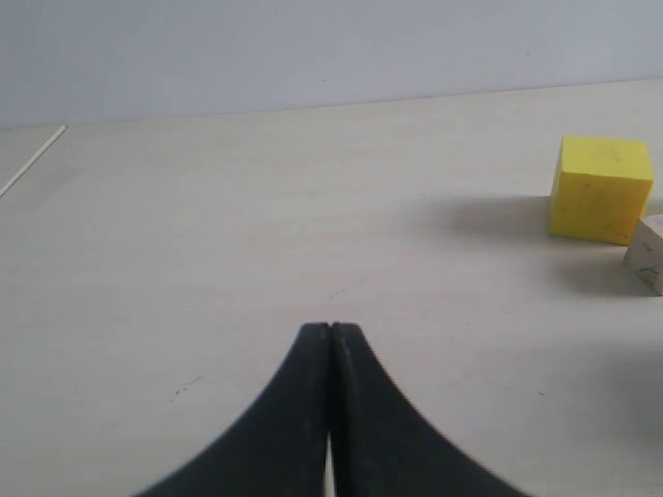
- lateral move to align with the tiny cube at x=604, y=175 (centimetres): 19.5 to the right
- end effector approach offset of the tiny cube at x=604, y=175 (centimetres): 25.6
